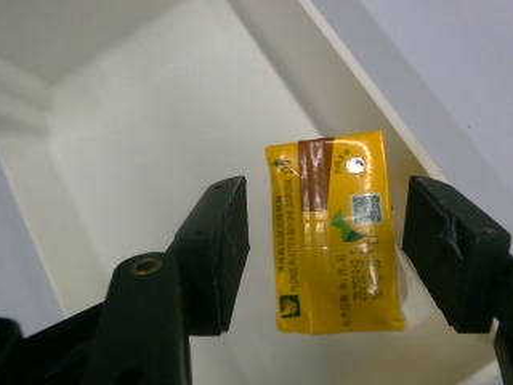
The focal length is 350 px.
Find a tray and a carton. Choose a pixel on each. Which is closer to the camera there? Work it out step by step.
Tray: at (130, 161), depth ≈ 24.4 cm
Carton: at (337, 241), depth ≈ 10.9 cm
Comparison: 10.9 < 24.4
Answer: carton
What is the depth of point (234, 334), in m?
0.21
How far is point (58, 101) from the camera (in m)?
0.26
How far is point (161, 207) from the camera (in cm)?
23.5
